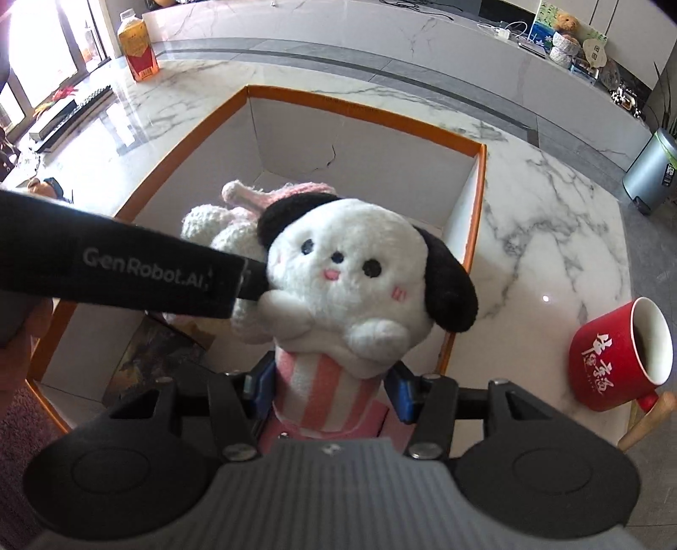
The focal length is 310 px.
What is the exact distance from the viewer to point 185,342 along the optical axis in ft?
0.741

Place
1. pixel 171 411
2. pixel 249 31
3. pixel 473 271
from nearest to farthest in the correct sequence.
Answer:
pixel 171 411, pixel 473 271, pixel 249 31

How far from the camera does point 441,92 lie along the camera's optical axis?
118.0cm

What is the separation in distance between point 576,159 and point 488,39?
0.684 m

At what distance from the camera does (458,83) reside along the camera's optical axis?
48.90 inches

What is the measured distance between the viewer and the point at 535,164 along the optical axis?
1.229 ft

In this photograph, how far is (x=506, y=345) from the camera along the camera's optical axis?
10.04 inches

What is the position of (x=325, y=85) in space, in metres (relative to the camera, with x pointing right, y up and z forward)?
(-0.012, 0.324, 0.443)

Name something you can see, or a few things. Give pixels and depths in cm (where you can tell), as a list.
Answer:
- red mug (618, 356)
- juice bottle (138, 51): 43.3 cm
- white plush dog (351, 279): 8.9 cm
- remote (72, 114)

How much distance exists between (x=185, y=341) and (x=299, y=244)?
174mm

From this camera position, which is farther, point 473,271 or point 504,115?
point 504,115

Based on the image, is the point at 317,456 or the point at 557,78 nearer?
the point at 317,456

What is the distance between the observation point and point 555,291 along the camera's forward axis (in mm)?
281

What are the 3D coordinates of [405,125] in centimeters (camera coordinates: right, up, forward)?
(5.6, 12.5, 22.2)

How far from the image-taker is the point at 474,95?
3.906 ft

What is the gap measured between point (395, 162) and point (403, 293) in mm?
202

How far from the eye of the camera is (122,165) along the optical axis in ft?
1.186

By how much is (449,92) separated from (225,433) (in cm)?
154.1
